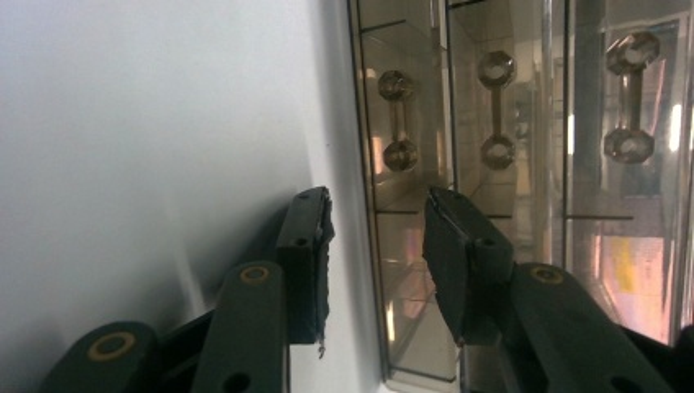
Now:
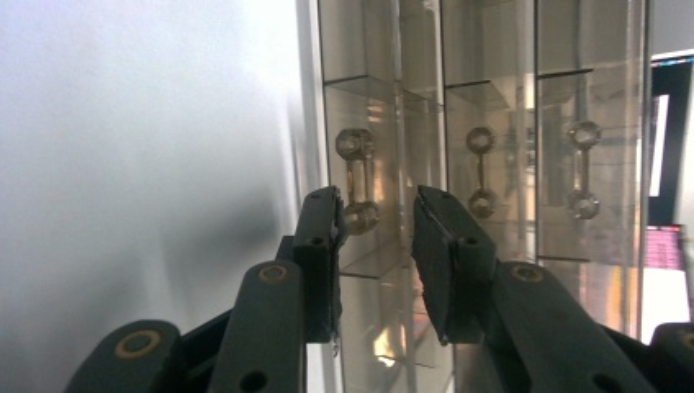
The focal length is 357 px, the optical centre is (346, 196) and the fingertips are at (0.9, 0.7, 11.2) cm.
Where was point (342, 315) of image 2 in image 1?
[330, 314]
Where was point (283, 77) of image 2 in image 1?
out of view
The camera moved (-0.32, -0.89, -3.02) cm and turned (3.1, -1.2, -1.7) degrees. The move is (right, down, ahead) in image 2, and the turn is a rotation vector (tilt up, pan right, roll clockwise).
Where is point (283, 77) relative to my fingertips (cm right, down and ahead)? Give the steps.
Match in image 1: out of view, so can't triangulate
Depth ≈ 11.9 cm
Right of the camera = (x − centre x) × depth / focal length = (283 − 346) × 11.9 / 357 = -2.1 cm
Down from the camera = (y − centre y) × depth / focal length = (77 − 196) × 11.9 / 357 = -4.0 cm
Offset = (right, down, depth) − fingertips = (-2.1, -4.0, 11.9) − (0.9, 0.7, 11.2) = (-3.0, -4.7, 0.7) cm
Between the fingers? no
